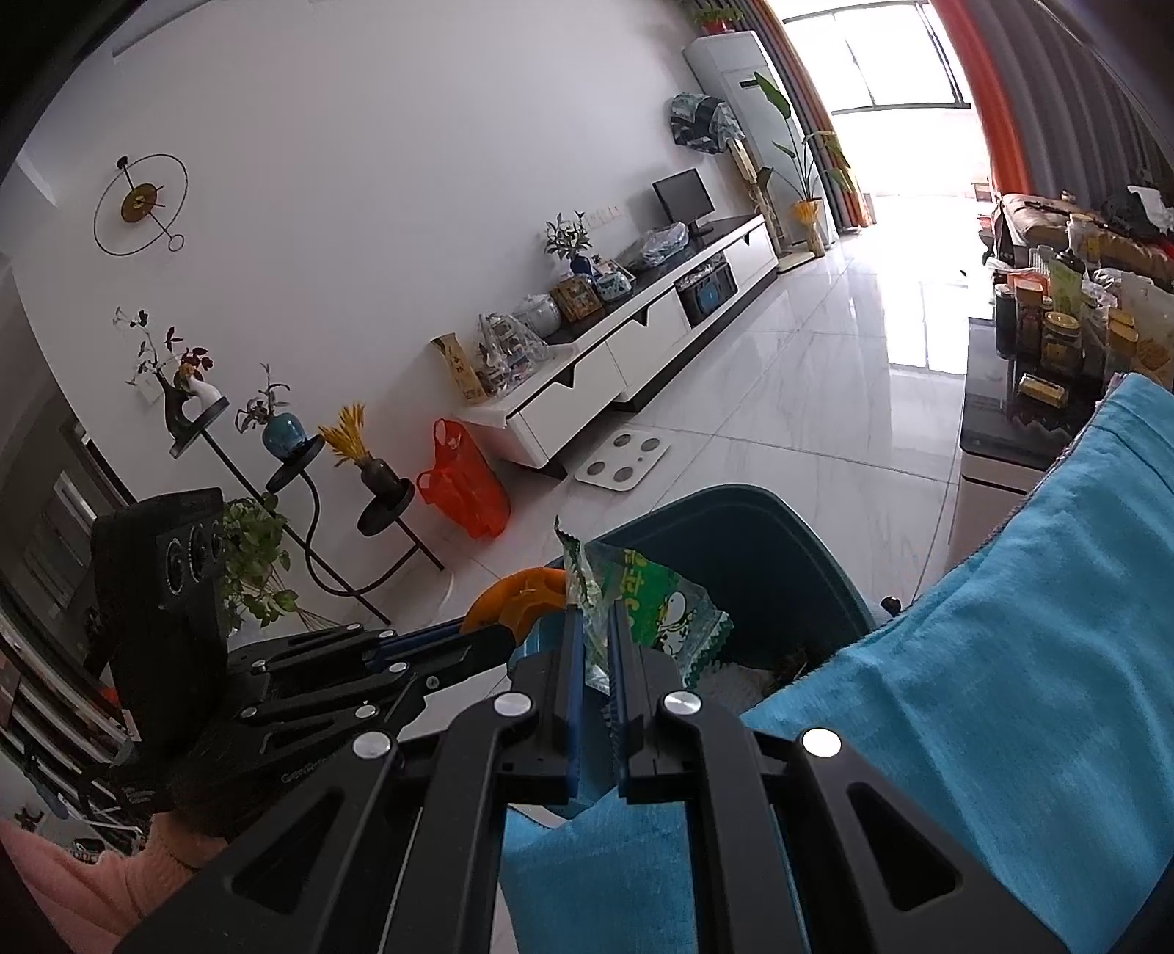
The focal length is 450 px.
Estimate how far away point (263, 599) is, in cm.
105.1
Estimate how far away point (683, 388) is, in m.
1.683
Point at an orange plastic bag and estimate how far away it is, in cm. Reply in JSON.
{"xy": [462, 488], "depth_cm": 138.9}
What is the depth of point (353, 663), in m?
0.164
